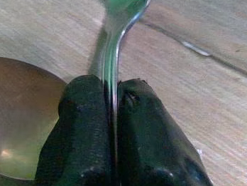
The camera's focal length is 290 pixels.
### For this image, is the point at (72, 94) less than 13 centimetres away from the camera? Write 1 for yes and 0 for no.
1

### Tell me the distance from the viewpoint to the point at (216, 19).
Roughly 13.9 centimetres

### How far away from the viewer does the point at (87, 77) sit?
Roughly 9.8 centimetres

### Say the depth of the point at (157, 29).
Roughly 13.7 centimetres

### depth check: the point at (209, 53) beyond the point at (232, 184)? Write 1 for yes and 0 for no.
1

### Under 5.7 centimetres from the camera, the point at (217, 90)? Write 1 for yes and 0 for no.
0

### Any idea how far the point at (232, 184) is from the point at (216, 19)?
Roughly 7.2 centimetres

